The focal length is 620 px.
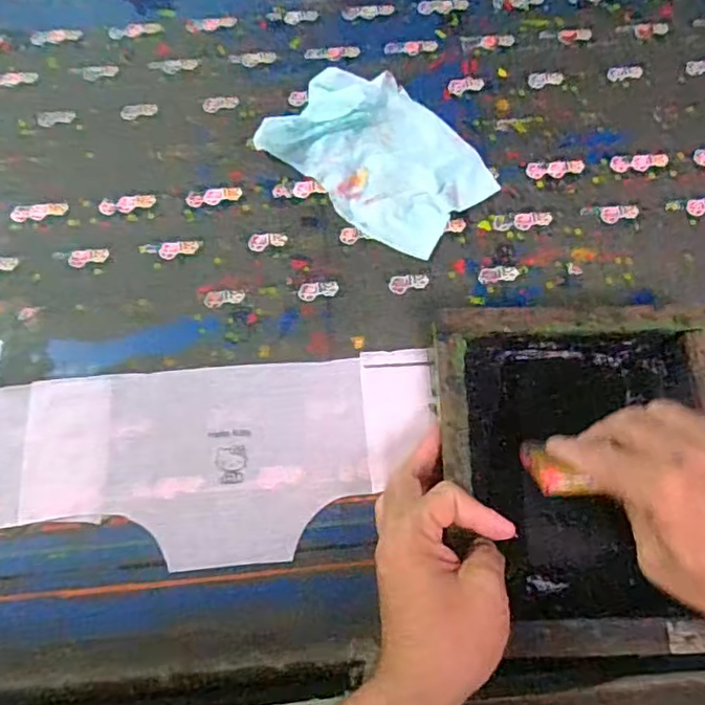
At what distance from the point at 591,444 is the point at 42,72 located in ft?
2.01

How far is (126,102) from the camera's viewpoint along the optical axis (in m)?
0.61

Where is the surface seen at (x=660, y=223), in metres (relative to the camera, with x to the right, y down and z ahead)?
(0.270, -0.113, 0.533)

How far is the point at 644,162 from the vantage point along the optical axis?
0.55 metres

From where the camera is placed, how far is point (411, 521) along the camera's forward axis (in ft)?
1.24

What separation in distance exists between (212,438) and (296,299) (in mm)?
133

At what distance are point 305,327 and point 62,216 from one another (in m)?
0.25

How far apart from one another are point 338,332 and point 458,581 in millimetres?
227

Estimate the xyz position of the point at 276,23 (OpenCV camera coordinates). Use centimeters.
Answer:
(-7.7, -33.3, 63.2)

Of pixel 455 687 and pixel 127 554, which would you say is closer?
pixel 455 687

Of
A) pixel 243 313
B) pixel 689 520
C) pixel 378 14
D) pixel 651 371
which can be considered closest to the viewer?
pixel 689 520

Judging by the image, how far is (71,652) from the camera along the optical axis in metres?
0.46

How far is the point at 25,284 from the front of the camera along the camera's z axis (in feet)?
1.79

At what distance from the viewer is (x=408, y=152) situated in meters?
0.56

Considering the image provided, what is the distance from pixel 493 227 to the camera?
0.54 metres

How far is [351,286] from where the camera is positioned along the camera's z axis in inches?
20.69

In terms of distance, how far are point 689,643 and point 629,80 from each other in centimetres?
49.5

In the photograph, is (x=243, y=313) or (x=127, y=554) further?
(x=243, y=313)

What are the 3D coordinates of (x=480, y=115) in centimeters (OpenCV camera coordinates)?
(12.0, -22.3, 57.9)

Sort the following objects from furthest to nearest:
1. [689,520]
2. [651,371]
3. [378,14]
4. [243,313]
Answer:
[378,14] > [243,313] > [651,371] > [689,520]

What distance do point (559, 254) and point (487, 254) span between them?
0.06 metres

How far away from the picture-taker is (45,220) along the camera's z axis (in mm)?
567

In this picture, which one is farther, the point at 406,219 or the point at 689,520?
the point at 406,219
